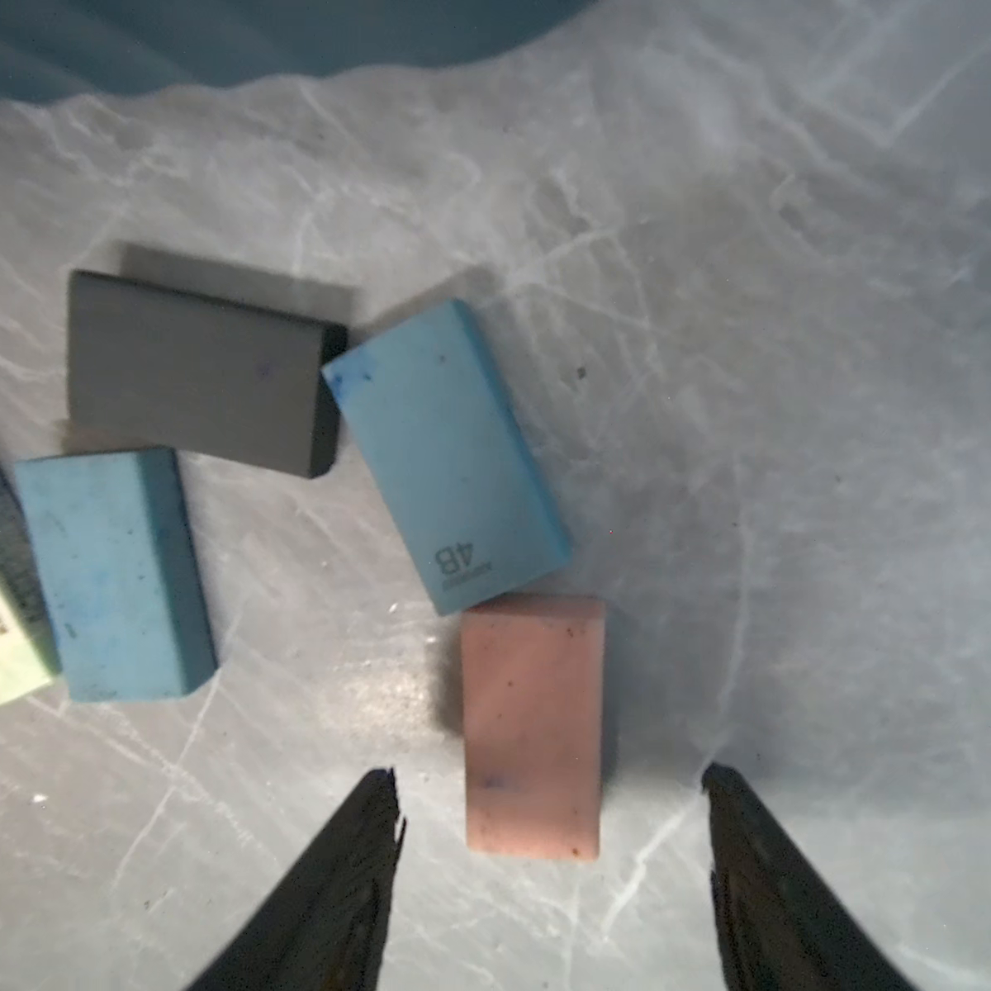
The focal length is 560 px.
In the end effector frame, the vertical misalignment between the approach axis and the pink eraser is 0.8 cm up.
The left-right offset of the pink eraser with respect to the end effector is 0.4 cm to the left.
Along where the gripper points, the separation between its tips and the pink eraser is 0.7 cm.
